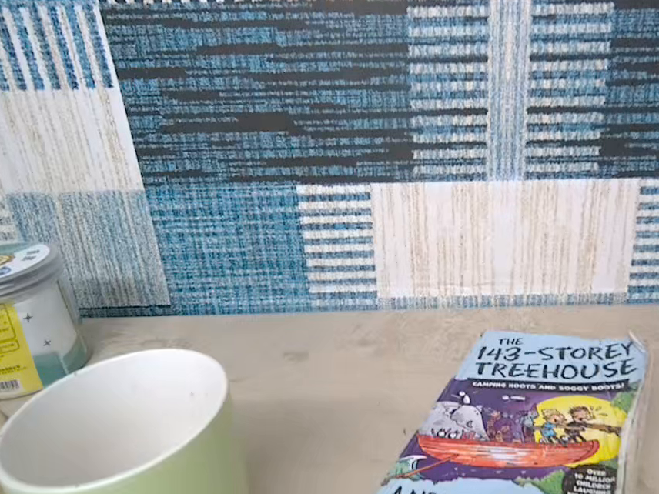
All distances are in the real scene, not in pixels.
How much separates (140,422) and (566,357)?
263 millimetres

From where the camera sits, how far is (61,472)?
0.248 metres

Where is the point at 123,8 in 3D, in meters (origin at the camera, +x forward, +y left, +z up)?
(0.492, 0.159, 0.180)

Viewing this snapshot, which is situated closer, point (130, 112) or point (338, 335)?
point (338, 335)

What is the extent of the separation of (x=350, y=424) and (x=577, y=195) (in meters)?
0.290

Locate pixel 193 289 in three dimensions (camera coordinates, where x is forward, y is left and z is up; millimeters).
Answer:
(567, 129, -43)

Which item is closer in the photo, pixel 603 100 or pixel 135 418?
pixel 135 418

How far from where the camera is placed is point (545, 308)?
0.454 metres

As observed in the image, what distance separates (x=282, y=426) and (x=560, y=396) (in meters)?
0.187

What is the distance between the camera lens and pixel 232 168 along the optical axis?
0.521 metres

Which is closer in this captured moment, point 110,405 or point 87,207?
point 110,405

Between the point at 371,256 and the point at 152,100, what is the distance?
230mm

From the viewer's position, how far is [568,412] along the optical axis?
0.283m

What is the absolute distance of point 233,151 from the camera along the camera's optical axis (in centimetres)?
51.6

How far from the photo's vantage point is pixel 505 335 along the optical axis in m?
0.382

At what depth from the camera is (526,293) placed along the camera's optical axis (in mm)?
497

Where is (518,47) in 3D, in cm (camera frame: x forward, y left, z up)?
(43.3, -16.2, 15.9)

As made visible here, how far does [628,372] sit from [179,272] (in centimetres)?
42.8

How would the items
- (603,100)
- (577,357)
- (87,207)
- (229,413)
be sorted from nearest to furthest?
1. (229,413)
2. (577,357)
3. (603,100)
4. (87,207)

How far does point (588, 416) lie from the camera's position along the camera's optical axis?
27.5 cm

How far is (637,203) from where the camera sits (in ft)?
1.467

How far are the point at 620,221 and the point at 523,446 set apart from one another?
0.284 m

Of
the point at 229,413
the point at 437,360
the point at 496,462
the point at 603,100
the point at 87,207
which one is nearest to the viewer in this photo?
the point at 229,413
